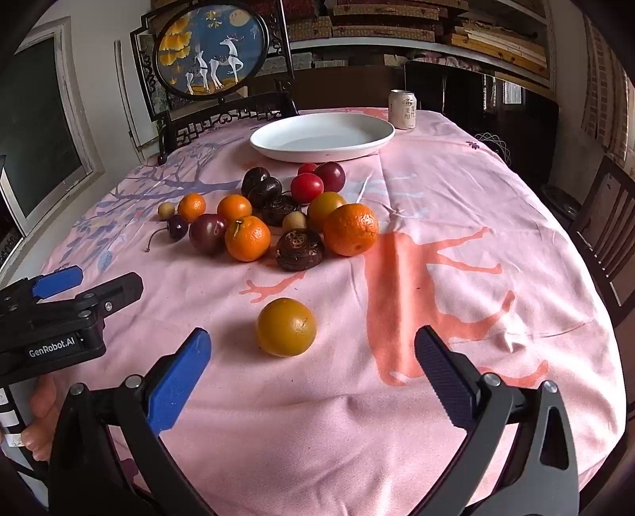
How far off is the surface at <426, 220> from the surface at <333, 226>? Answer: Roughly 107mm.
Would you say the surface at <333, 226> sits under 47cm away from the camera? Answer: Yes
